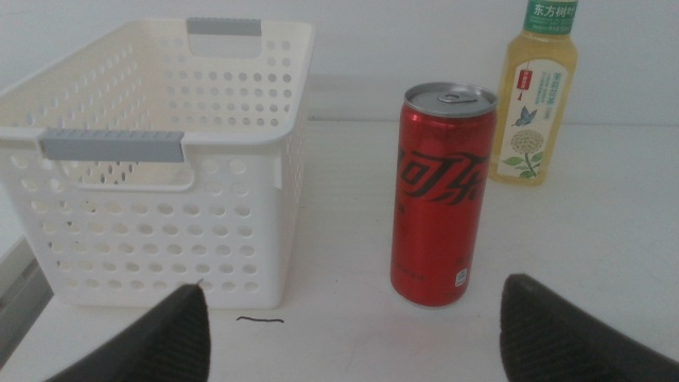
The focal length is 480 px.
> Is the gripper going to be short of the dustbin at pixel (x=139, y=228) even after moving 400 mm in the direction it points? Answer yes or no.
no
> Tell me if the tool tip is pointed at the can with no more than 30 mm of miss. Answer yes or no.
no
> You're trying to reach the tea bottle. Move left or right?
right
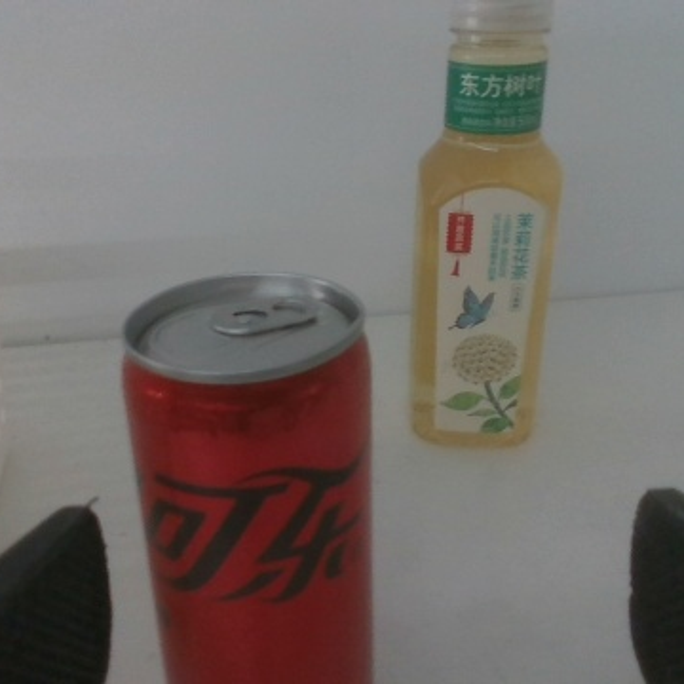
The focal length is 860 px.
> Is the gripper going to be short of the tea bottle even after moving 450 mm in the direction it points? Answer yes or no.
no
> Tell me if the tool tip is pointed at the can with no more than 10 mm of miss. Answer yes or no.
no
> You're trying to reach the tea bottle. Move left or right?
right
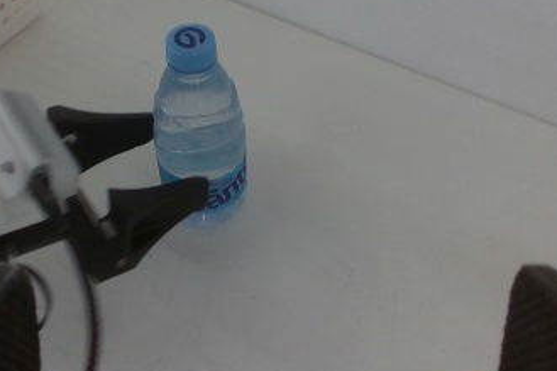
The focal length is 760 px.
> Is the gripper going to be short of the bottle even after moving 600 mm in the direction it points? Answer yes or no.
no
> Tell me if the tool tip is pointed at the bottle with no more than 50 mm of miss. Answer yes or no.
no
